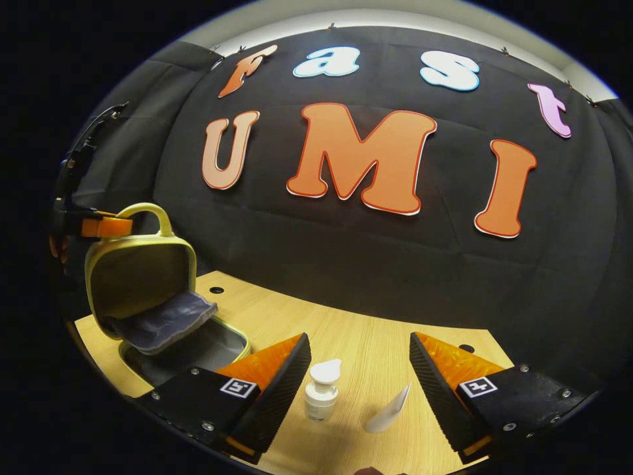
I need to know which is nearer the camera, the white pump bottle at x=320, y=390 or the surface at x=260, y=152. the white pump bottle at x=320, y=390
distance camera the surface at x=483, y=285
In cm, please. 44.5 cm
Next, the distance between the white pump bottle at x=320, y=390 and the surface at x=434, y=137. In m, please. 0.597 m
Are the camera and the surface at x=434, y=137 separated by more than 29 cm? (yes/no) yes
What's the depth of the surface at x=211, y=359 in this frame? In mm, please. 343 mm
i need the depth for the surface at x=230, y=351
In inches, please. 14.9 in
